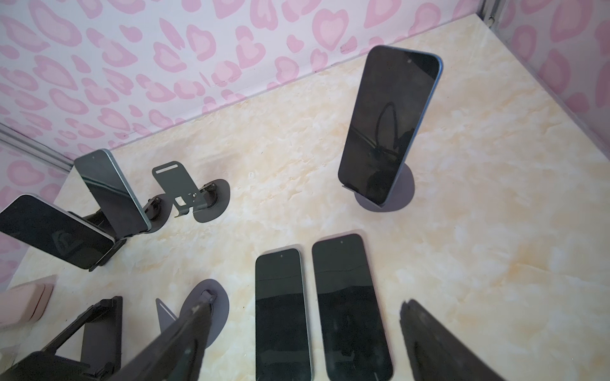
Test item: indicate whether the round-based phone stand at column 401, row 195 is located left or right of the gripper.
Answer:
Right, that's it.
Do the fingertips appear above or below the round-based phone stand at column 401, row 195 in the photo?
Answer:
In the photo, the fingertips are below the round-based phone stand at column 401, row 195.
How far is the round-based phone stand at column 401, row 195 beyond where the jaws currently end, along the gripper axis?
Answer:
Around 7.8 inches forward.
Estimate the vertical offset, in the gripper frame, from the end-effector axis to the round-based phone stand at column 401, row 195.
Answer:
Shift 2.0 inches down.
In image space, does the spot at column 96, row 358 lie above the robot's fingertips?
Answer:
No.
